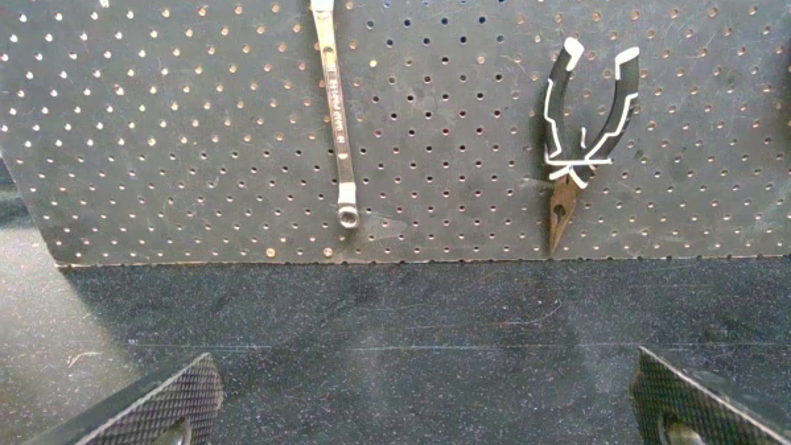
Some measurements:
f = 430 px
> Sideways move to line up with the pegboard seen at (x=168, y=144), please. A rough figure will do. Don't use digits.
Left by twenty-one centimetres.
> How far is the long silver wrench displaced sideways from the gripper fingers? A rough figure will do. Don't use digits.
Left by seven centimetres.
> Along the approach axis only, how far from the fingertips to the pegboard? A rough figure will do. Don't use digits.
Twenty-five centimetres.
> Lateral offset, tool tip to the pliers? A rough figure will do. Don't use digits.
Right by ten centimetres.
